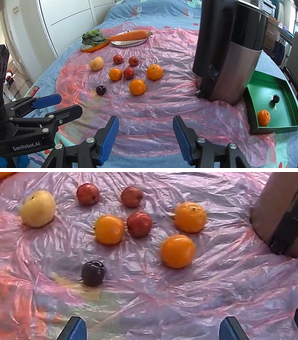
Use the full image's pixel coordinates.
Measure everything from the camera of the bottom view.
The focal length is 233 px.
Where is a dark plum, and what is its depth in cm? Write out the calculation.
Location: (93, 273)
Endpoints: (93, 260), (93, 287)
Apparent size = 287 - 260 = 27 px
True size ≈ 2.8 cm
Depth = focal length × true size / apparent size = 233 × 2.8 / 27 = 24.2 cm
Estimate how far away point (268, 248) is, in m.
0.315
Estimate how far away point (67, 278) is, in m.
0.243
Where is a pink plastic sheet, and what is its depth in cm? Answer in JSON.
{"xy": [188, 291], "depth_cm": 25.0}
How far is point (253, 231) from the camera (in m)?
0.344
